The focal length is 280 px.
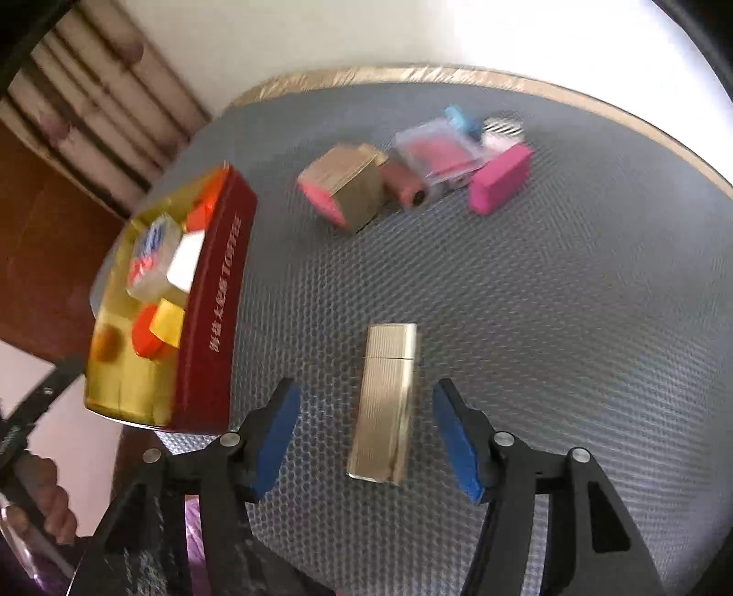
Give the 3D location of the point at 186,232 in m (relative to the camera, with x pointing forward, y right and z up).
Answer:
(0.236, -0.181, 0.078)

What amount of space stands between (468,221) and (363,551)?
0.800ft

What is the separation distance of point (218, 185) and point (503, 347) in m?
0.278

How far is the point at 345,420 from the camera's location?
0.166 meters

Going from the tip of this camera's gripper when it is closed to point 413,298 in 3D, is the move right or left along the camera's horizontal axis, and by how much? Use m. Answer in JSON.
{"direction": "right", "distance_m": 0.031}

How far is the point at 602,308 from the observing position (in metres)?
0.150

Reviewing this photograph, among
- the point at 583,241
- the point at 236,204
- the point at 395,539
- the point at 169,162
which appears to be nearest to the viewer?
the point at 395,539

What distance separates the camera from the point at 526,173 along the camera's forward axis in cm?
18.5

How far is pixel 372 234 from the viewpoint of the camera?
0.701ft

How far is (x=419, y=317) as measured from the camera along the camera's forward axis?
18.1 cm

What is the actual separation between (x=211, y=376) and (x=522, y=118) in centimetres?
40.1

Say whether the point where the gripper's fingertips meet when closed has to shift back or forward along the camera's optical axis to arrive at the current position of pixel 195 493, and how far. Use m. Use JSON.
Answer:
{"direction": "back", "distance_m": 0.071}

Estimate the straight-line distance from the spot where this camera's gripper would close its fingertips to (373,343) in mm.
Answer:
39

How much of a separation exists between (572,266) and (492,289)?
0.235ft

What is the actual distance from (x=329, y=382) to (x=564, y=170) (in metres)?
0.283

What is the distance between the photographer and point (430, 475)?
5.63 inches

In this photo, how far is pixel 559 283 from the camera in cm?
16.5

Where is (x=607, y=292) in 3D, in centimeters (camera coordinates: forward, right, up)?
(15.2, 18.0, 1.3)

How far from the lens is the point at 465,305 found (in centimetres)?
17.7

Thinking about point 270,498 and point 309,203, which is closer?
point 270,498

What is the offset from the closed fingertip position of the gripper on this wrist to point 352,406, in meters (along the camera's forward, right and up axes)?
(0.039, -0.009, -0.023)

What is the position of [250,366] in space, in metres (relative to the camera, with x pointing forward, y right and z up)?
(0.196, -0.086, -0.042)

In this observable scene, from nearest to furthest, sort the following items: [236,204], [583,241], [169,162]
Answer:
[583,241] → [236,204] → [169,162]

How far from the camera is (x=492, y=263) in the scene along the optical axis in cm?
18.3

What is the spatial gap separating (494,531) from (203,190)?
315 mm

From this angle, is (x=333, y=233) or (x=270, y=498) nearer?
(x=270, y=498)

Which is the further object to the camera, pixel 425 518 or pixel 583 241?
pixel 583 241
